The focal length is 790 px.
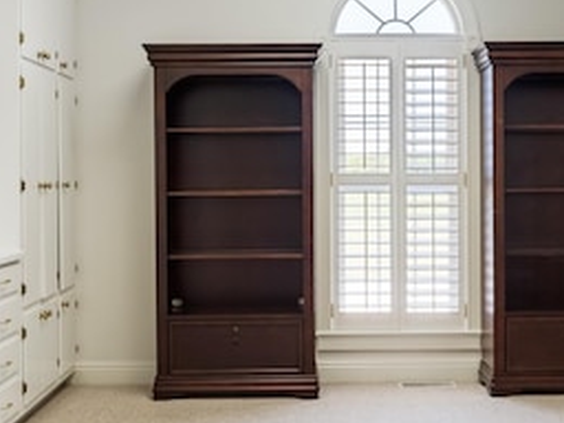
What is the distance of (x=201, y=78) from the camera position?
4.94 meters

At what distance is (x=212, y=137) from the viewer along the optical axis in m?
4.97

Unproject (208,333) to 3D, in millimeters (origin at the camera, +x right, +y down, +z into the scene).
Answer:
(-427, 716, 4651)

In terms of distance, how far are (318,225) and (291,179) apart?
34 cm

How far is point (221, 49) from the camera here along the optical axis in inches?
179

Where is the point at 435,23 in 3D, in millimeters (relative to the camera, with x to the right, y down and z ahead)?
(983, -1204, 5018)

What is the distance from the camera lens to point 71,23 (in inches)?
191

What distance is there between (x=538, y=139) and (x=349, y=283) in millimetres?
1502

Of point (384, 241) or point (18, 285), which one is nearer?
point (18, 285)

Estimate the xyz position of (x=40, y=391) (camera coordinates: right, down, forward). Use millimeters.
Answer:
(-1285, 961, 4287)

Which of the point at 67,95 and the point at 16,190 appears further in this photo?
the point at 67,95

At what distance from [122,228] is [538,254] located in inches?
101

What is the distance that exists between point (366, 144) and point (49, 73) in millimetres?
1932

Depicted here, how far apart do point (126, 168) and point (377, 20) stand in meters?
1.84

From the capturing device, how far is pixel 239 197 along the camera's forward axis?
195 inches

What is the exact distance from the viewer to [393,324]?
4.98 metres

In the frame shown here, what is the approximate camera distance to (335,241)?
4979mm

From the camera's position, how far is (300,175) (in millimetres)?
4932

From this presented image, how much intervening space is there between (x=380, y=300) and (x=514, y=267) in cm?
88

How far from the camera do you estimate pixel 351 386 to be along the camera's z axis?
486 cm

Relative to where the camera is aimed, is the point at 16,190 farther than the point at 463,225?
No
